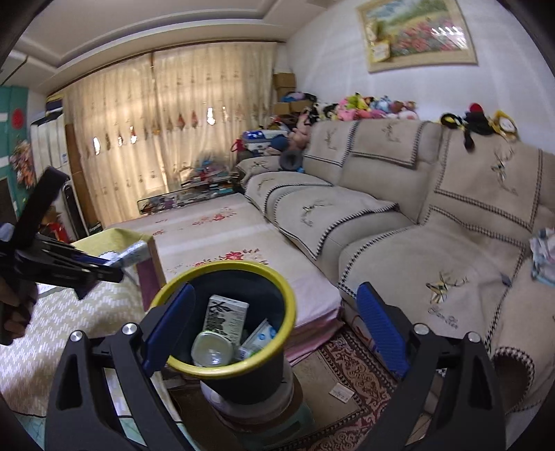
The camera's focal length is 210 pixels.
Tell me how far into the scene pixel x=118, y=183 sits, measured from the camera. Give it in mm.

2224 mm

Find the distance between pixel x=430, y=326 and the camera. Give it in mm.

416 mm

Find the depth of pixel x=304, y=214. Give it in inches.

43.3 in

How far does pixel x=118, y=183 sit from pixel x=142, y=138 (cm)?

67.1 cm

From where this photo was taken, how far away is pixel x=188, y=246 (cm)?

141.8 cm

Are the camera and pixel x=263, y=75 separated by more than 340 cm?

no

